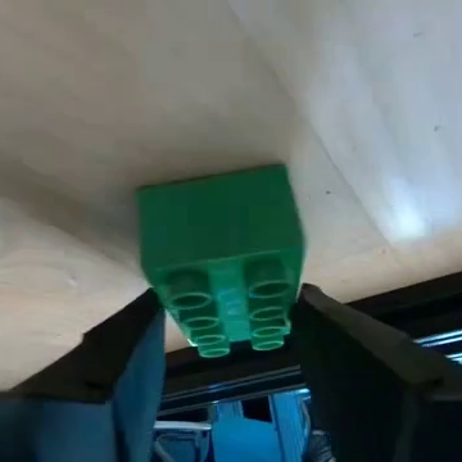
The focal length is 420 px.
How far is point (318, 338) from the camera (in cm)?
8.8
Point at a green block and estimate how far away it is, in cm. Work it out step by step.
Pixel: (220, 223)
Edge pixels: (147, 278), (303, 252)
Apparent size = √((303 - 147)² + (278 - 252)²) = 158 px
Real size ≈ 3.1 cm
Depth = focal length · real size / apparent size = 420 · 3.1 / 158 = 8.2 cm
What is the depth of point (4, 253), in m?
0.107
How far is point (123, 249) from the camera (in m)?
0.111
